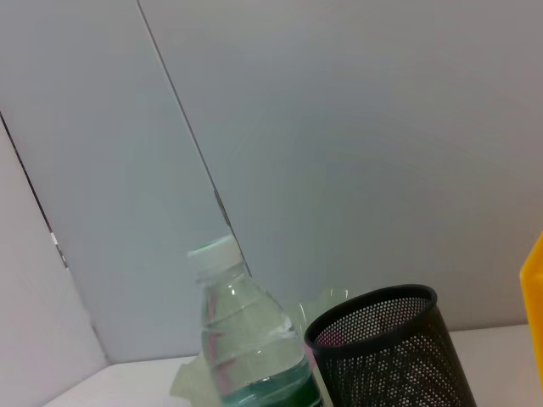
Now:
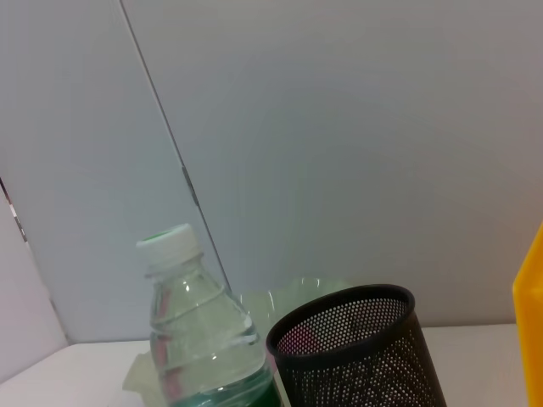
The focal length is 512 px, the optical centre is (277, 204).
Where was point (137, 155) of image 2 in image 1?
[171, 181]
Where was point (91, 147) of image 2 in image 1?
[128, 176]
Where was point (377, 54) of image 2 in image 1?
[391, 77]
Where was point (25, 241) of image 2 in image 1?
[66, 267]
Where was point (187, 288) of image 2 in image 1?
[233, 292]
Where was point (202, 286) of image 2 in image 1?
[245, 289]
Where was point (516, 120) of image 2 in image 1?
[524, 131]
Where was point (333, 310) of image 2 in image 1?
[362, 311]
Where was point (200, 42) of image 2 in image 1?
[228, 75]
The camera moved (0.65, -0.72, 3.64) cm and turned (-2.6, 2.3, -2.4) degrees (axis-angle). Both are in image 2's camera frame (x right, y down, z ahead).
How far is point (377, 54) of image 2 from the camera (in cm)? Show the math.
Same point in image 1: (391, 77)
Lens distortion: small
With the camera's turn undone = (391, 77) rotated by (2.6, -2.3, 2.4) degrees = (377, 58)
Parallax in y = 58 − 54 = 4 px, too small to triangulate
Estimated depth ≈ 41.7 cm
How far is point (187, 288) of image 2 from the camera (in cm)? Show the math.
Same point in image 1: (233, 292)
Lens distortion: small
With the camera's turn undone = (233, 292) rotated by (2.6, -2.3, 2.4) degrees = (209, 266)
Parallax in x = 209 − 187 = 22 px
Pixels from centre = 209 − 277 = -68 px
Depth = (focal length × move right − pixels from centre × move ahead) ÷ parallax = (512 × 0.65 − (-68) × 3.64) ÷ 22 = (332.8 − (-247.52)) ÷ 22 = 580.32 ÷ 22 = 26.4 cm
